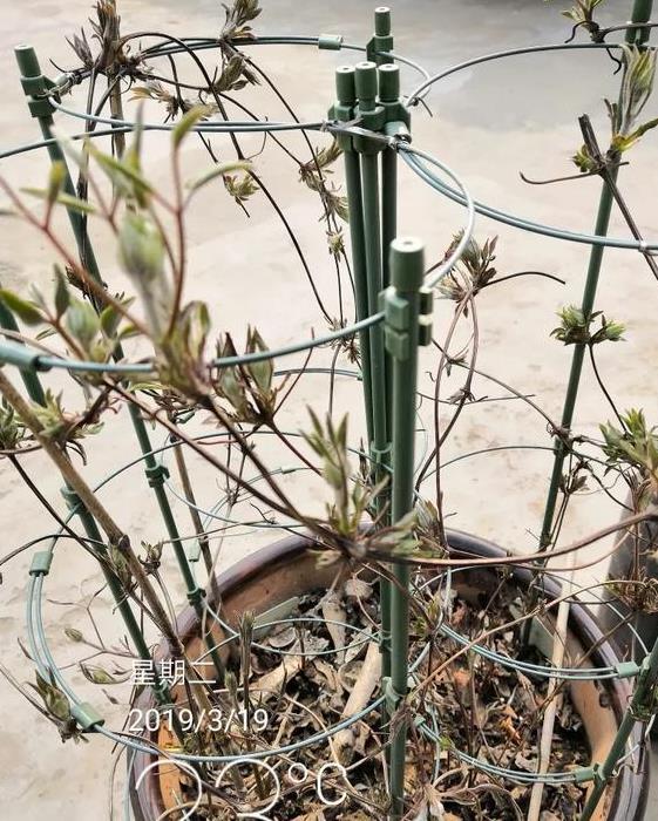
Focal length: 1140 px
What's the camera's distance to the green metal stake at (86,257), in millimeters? I'd say 752 millimeters.
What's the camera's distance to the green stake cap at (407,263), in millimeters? I'd say 527 millimeters.
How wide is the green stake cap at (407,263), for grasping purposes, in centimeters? My estimate is 1.5 centimeters.
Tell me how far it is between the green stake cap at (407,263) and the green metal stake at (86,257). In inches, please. It's about 11.9 inches.
